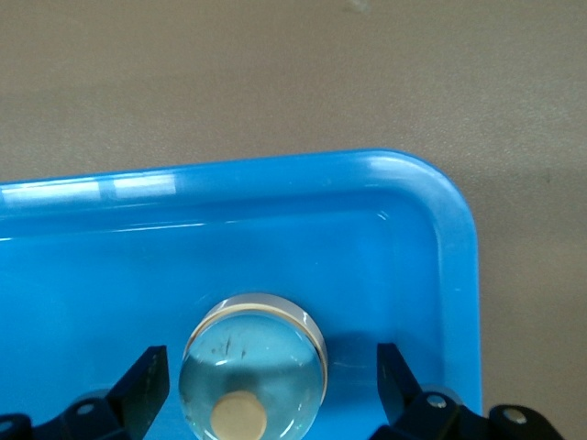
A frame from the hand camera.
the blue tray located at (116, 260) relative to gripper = 73 mm to the left / 41 mm up / 7 mm forward
